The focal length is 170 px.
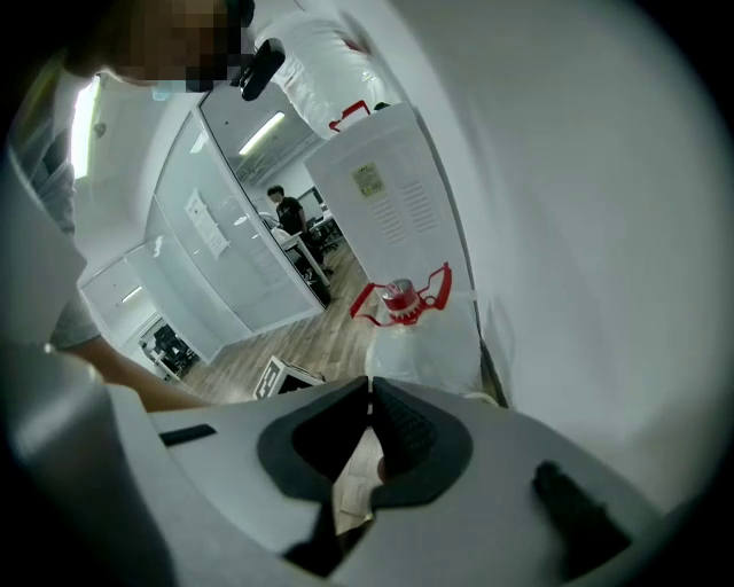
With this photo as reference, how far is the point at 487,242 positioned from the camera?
26.3cm

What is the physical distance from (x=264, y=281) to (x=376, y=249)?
1511 millimetres

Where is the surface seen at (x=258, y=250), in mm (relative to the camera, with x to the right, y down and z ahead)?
(-985, -385, 1346)

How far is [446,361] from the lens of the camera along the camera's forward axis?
304 millimetres

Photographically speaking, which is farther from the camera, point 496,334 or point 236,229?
point 236,229

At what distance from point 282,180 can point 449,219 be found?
14.510 ft

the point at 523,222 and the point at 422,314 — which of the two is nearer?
the point at 523,222

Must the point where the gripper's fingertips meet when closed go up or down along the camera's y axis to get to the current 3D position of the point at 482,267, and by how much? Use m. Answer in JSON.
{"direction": "up", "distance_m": 0.113}

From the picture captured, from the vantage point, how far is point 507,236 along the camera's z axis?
0.616 feet

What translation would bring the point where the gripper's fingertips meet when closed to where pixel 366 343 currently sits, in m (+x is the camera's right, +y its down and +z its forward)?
(-0.018, 0.238, 0.897)

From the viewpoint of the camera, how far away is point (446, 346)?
30.3cm

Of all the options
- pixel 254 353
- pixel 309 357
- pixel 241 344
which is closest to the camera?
pixel 309 357

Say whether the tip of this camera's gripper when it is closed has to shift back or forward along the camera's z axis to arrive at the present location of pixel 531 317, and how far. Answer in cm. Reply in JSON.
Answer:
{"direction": "forward", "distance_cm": 7.5}

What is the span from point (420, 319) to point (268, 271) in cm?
156.5

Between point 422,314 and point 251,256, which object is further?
point 251,256

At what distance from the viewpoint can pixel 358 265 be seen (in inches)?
90.18

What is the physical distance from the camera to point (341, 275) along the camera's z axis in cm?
228.3

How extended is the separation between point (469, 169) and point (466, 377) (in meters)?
0.38

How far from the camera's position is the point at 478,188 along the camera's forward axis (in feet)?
0.69

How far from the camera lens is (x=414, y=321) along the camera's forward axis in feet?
1.00

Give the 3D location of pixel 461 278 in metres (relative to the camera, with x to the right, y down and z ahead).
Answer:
(0.255, -0.046, 0.454)

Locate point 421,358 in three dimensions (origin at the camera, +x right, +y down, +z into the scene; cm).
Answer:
(9.3, 11.7, 30.0)

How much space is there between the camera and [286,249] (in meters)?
1.70

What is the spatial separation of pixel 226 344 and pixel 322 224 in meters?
3.41

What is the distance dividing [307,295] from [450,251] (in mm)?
1392

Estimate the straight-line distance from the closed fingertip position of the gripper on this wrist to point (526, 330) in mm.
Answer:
255

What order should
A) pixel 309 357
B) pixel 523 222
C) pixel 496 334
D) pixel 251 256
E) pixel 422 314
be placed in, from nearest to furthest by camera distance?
pixel 523 222, pixel 422 314, pixel 496 334, pixel 309 357, pixel 251 256
